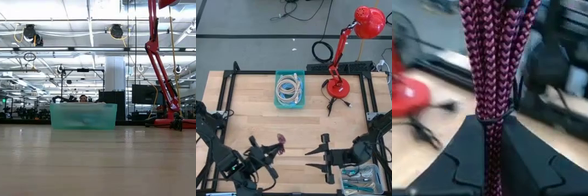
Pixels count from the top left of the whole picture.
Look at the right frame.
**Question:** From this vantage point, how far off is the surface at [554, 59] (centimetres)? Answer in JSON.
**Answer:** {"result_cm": 63.3}

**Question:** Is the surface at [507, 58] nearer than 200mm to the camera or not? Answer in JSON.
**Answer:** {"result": true}

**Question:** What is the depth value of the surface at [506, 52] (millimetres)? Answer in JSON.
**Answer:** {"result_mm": 92}

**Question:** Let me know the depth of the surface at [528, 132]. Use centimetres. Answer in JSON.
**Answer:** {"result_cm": 9.3}

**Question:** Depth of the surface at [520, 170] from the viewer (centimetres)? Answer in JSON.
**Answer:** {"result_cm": 7.5}

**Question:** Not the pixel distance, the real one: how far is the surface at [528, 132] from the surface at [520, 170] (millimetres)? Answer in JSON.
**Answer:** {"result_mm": 20}

